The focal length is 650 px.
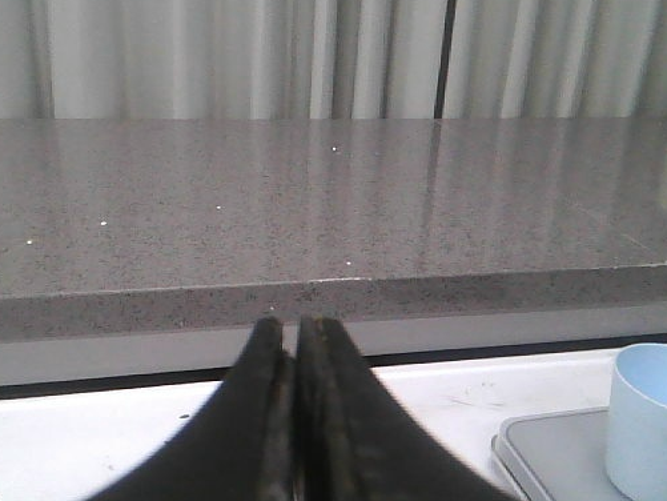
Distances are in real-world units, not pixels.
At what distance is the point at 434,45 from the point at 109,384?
83.5 centimetres

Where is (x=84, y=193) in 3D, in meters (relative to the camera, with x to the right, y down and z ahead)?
(-0.286, -0.065, 0.738)

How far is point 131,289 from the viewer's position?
1.759 feet

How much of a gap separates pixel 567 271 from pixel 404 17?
0.67m

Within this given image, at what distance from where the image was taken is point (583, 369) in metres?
0.64

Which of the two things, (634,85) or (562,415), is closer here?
(562,415)

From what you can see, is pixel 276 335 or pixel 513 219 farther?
pixel 513 219

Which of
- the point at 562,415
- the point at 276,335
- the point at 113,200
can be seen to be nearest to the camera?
the point at 276,335

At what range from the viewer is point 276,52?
3.568 ft

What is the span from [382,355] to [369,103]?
653 mm

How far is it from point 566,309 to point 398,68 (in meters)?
0.65

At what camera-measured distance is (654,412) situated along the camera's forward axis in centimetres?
39.7

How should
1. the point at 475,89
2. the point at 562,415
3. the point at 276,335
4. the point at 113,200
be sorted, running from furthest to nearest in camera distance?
the point at 475,89 > the point at 113,200 > the point at 562,415 > the point at 276,335

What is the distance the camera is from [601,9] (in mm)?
1221

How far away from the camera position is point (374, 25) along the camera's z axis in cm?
110.7

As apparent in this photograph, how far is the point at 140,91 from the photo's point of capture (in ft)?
3.55

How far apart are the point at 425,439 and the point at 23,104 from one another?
1123 millimetres

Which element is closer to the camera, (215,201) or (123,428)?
(123,428)

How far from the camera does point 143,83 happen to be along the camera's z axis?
1.08 meters

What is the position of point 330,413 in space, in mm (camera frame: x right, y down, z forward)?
(0, 22, 89)

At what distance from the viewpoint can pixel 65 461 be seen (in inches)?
19.18

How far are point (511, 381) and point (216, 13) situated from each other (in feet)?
2.50

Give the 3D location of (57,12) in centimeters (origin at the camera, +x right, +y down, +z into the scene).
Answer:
(-42.4, -36.5, 97.5)
